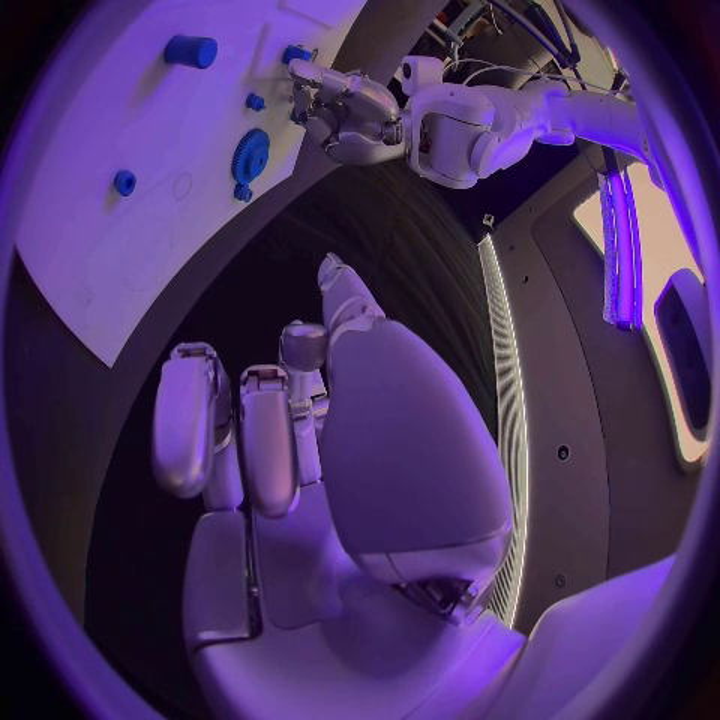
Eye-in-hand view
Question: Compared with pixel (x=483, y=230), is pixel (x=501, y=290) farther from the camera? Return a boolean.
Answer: false

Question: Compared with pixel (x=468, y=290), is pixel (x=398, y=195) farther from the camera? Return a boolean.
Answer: false

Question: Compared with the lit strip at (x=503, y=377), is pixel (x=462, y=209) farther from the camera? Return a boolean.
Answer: true

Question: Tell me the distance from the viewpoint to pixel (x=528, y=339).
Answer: 141 centimeters

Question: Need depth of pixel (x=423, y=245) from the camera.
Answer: 133 centimeters

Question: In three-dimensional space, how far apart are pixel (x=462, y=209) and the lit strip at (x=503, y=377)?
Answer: 207 centimeters

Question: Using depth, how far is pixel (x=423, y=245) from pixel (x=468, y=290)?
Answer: 68 centimeters

